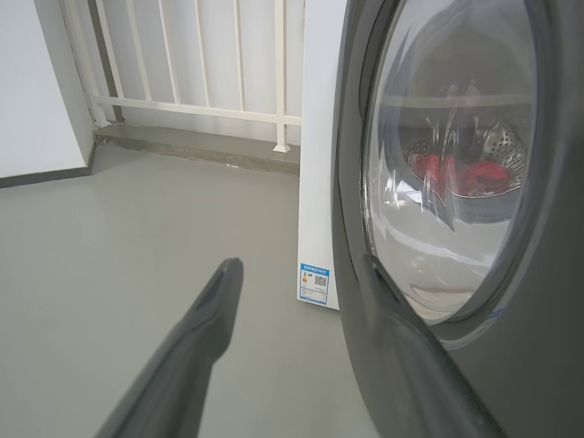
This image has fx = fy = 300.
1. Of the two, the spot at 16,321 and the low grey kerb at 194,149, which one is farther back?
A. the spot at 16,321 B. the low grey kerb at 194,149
B. the low grey kerb at 194,149
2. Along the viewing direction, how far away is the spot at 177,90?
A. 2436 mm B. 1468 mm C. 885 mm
B. 1468 mm
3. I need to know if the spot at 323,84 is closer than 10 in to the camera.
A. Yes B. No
B. No
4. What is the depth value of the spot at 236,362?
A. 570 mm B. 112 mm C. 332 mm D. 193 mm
A. 570 mm
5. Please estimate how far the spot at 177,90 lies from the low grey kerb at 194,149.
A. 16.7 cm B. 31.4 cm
B. 31.4 cm
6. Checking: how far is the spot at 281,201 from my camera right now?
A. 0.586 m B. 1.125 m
B. 1.125 m
